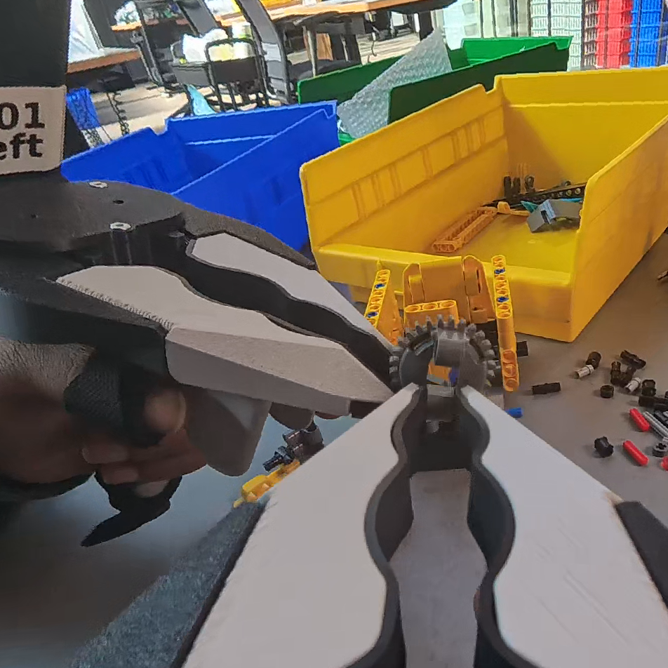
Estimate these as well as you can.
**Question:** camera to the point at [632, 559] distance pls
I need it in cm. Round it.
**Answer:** 7

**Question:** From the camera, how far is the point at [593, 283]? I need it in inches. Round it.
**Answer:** 13

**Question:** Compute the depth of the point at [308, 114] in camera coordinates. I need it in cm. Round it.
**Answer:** 66

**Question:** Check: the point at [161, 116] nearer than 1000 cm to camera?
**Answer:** Yes.

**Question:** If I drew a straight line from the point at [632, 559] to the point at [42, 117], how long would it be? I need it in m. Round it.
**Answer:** 0.23

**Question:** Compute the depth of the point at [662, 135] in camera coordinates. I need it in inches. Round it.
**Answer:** 14

